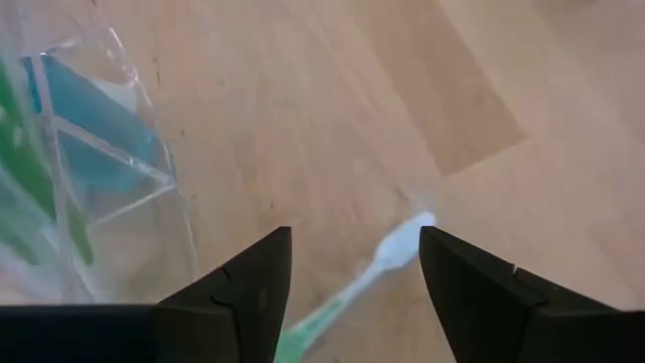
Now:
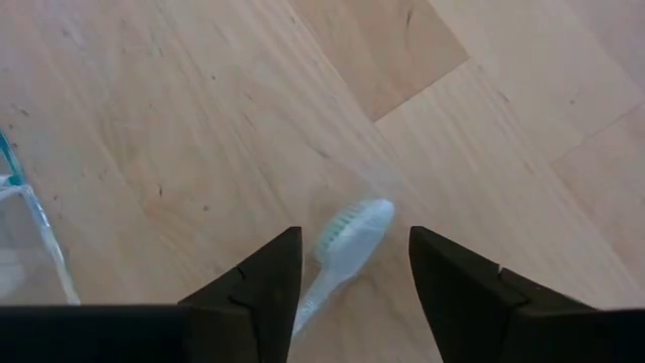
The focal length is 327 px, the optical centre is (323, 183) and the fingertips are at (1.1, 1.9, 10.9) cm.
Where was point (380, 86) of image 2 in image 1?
[453, 150]
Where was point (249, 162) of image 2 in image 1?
[342, 192]
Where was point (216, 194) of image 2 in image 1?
[314, 212]
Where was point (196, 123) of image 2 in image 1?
[305, 158]
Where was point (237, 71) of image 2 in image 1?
[341, 123]
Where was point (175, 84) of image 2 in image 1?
[293, 127]
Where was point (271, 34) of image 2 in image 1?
[372, 101]
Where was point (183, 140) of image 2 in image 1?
[295, 170]
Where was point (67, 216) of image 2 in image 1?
[201, 212]
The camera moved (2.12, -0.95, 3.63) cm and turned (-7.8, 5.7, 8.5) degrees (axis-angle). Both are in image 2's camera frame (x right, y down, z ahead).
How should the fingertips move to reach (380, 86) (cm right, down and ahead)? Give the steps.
Same point in image 1: (453, 150)
Lens distortion: small
With the camera's turn undone = (453, 150) rotated by (7.8, -5.7, -8.5) degrees = (410, 90)
Shift in x = 410 − 380 = 30 px
Pixels from centre = 410 − 323 = 87 px
Depth = (focal length × move right − pixels from centre × move ahead) / shift = (327 × 2.12 − 87 × 3.63) / 30 = (693.24 − 315.81) / 30 = 377.43 / 30 = 12.6 cm
Right of the camera = (x − centre x) × depth / focal length = (380 − 323) × 12.6 / 327 = 2.2 cm
Down from the camera = (y − centre y) × depth / focal length = (86 − 183) × 12.6 / 327 = -3.7 cm
Offset = (right, down, depth) − fingertips = (2.2, -3.7, 12.6) − (1.1, 1.9, 10.9) = (1.1, -5.6, 1.7) cm
Between the fingers? no
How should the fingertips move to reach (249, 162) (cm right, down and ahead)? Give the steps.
Same point in image 1: (342, 192)
Lens distortion: small
With the camera's turn undone = (342, 192) rotated by (7.8, -5.7, -8.5) degrees = (307, 147)
Shift in x = 307 − 249 = 58 px
Pixels from centre = 307 − 323 = -16 px
Depth = (focal length × move right − pixels from centre × move ahead) / shift = (327 × 2.12 − (-16) × 3.63) / 58 = (693.24 − (-58.08)) / 58 = 751.32 / 58 = 13.0 cm
Right of the camera = (x − centre x) × depth / focal length = (249 − 323) × 13.0 / 327 = -2.9 cm
Down from the camera = (y − centre y) × depth / focal length = (162 − 183) × 13.0 / 327 = -0.8 cm
Offset = (right, down, depth) − fingertips = (-2.9, -0.8, 13.0) − (1.1, 1.9, 10.9) = (-4.0, -2.7, 2.1) cm
Between the fingers? no
